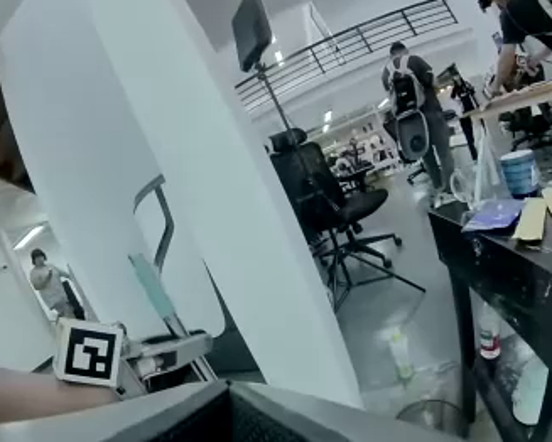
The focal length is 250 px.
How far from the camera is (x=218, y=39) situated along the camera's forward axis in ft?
16.985

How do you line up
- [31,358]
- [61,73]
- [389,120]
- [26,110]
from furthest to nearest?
[389,120] > [31,358] > [61,73] > [26,110]

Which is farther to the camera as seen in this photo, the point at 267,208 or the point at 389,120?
the point at 389,120

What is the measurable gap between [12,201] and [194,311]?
381.3 cm

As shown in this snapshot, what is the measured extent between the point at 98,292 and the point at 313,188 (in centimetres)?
145.4

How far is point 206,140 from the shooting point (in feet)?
1.715

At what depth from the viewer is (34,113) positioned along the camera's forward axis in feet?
3.111

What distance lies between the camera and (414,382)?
765 millimetres

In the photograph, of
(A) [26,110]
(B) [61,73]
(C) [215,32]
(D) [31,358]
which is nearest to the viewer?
(A) [26,110]

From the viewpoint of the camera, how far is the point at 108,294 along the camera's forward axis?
103.4 centimetres

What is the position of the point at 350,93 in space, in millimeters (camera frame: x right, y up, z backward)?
(1666, 2795, -5438)

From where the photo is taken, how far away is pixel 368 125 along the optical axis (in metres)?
5.528

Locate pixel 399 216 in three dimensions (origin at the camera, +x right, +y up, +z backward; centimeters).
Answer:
(125.3, 6.2, -254.9)

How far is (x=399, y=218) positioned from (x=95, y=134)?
2.657m

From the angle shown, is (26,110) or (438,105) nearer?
(26,110)

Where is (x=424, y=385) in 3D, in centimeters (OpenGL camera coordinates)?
(54.0, -54.6, -73.6)

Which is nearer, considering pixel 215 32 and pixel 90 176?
pixel 90 176

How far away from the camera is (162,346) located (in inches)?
10.33

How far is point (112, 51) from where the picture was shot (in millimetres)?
512

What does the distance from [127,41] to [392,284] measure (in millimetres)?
1609

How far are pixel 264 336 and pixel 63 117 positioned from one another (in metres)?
1.584

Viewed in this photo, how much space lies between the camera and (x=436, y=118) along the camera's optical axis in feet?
7.635

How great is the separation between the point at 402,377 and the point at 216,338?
0.803 meters
